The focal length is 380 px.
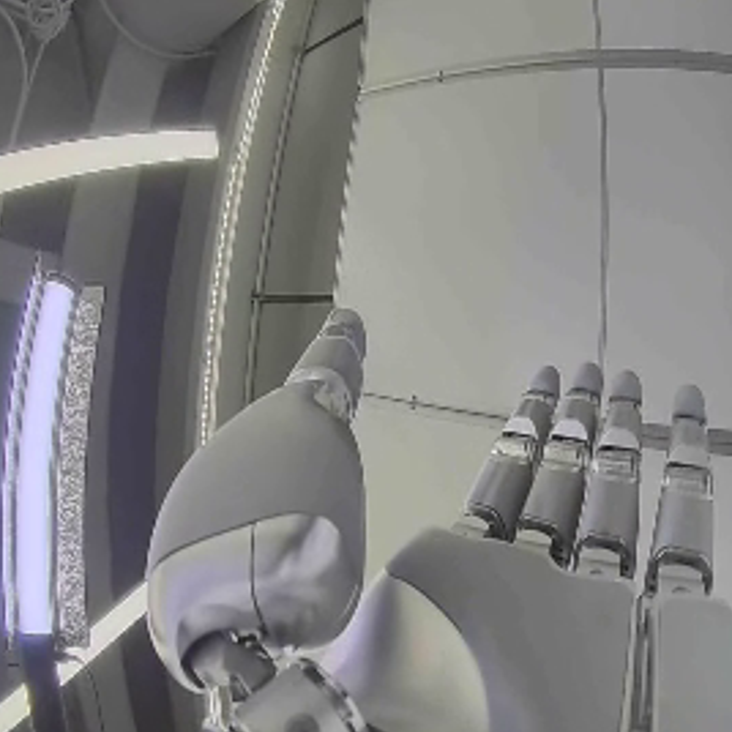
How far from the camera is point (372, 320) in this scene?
116.3 cm

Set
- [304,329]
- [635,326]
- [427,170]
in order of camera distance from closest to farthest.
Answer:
[635,326], [427,170], [304,329]

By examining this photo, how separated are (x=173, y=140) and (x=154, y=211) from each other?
0.396 meters

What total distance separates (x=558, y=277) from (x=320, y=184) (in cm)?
113.4

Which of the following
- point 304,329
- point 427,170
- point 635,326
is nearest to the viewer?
point 635,326

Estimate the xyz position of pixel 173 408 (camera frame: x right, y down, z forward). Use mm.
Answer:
(-755, 140, 1380)

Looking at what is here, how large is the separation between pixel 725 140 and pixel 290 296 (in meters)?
1.640

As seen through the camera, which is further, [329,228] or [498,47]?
[329,228]

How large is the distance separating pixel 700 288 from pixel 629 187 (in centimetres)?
28.3

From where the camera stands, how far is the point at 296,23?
1.792 meters

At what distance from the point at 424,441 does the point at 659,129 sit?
96.5cm

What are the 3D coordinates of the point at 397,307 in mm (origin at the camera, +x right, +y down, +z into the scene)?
(94, -143, 1120)

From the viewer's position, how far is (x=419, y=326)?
1.079 metres

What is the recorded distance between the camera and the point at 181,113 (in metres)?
1.551

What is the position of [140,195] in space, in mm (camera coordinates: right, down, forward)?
(-1003, -557, 1422)

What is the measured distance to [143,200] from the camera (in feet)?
4.682

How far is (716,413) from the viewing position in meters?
0.631

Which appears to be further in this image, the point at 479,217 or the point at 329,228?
the point at 329,228

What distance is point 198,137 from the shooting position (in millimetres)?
1206

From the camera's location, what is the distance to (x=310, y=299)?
1.557 meters

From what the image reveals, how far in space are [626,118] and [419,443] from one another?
94.7 cm

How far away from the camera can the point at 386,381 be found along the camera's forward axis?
3.733 feet

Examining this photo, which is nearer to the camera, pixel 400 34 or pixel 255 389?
pixel 400 34
